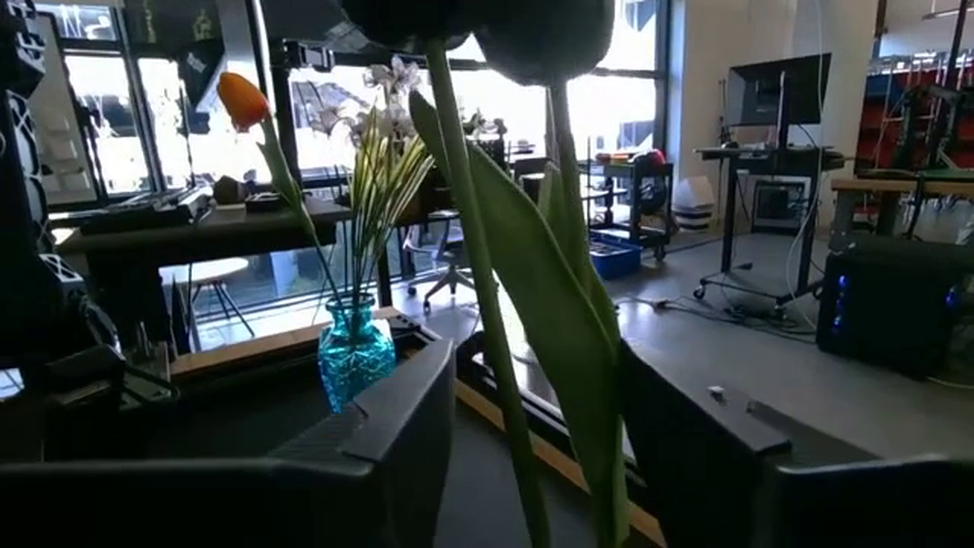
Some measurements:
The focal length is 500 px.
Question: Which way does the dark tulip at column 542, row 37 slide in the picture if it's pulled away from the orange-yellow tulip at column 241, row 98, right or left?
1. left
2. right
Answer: 2

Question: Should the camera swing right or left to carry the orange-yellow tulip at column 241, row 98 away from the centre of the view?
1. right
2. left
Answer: 1

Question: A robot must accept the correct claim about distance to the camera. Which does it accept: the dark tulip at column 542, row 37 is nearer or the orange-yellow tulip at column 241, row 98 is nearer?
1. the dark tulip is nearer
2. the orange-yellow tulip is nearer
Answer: 1

